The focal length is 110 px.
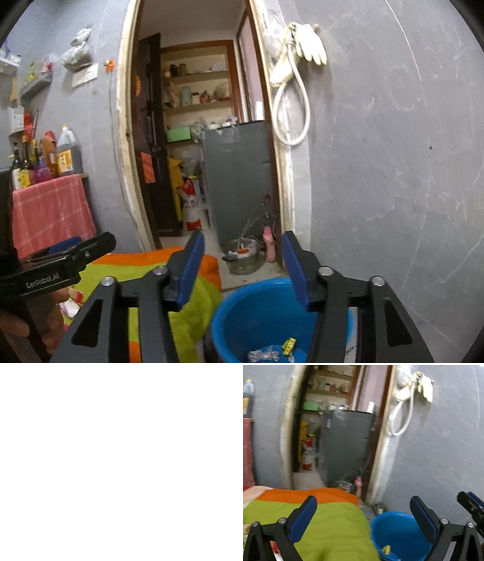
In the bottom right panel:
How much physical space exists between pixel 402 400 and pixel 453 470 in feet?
1.819

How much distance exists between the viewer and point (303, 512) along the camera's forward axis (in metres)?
0.077

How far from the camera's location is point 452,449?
0.488m

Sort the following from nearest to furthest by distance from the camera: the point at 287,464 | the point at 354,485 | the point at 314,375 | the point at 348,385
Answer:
the point at 287,464, the point at 354,485, the point at 314,375, the point at 348,385

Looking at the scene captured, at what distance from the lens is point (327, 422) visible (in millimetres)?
1088

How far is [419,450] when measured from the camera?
71.4 cm

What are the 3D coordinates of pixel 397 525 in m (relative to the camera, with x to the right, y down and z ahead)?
(0.159, 0.289, 0.446)

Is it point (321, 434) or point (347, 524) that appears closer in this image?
point (347, 524)

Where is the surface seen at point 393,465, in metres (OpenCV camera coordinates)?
(0.259, 0.020, 0.951)

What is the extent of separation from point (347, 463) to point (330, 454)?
0.227 m

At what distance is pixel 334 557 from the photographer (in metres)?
0.145

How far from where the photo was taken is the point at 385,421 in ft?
2.715

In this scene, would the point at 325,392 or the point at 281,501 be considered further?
the point at 325,392

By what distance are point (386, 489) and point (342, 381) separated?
193.6 cm

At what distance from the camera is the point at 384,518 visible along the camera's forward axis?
419mm

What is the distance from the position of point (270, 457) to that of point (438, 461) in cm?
103.2

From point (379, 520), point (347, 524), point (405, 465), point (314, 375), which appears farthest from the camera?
point (314, 375)

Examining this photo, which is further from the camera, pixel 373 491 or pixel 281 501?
pixel 373 491

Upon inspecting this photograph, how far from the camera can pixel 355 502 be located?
14.56 inches

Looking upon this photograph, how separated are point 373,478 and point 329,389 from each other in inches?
65.57

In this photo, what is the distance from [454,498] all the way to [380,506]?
2.412ft

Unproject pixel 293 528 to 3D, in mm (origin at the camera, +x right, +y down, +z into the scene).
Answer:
(-49, 46, 57)

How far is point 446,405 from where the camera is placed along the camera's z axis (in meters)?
0.484
